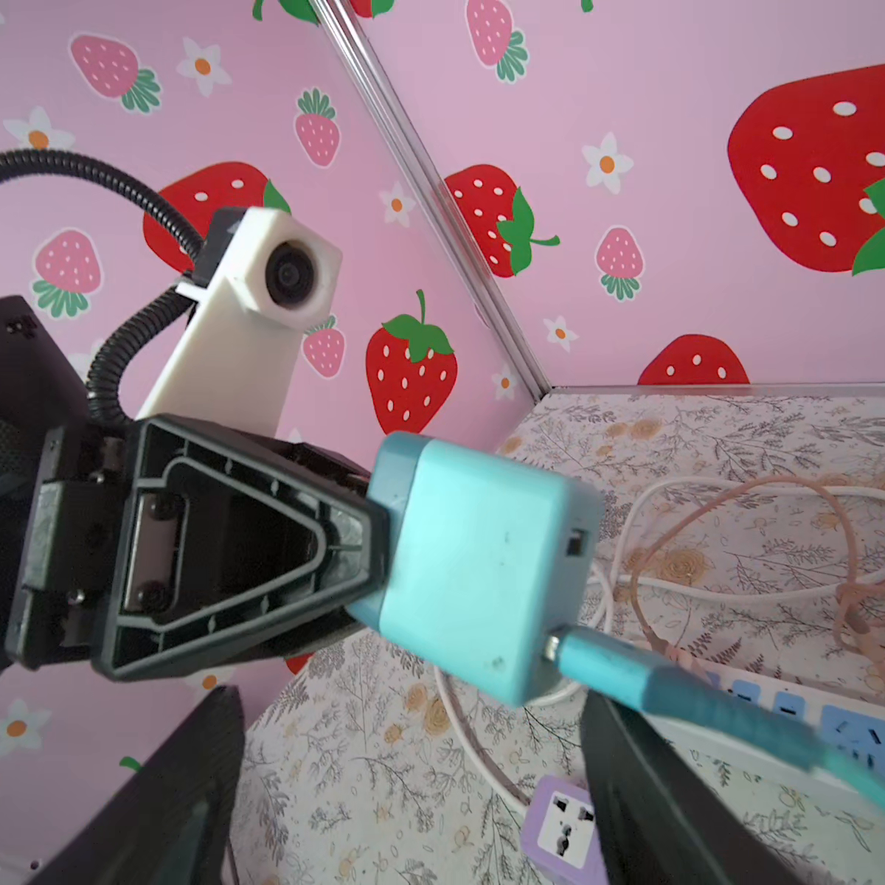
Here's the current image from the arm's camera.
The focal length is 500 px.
Question: Say whether the boxy teal plug near (481, 566) is less than 10 millimetres from the pincer tips.
[A] No
[B] Yes
Answer: A

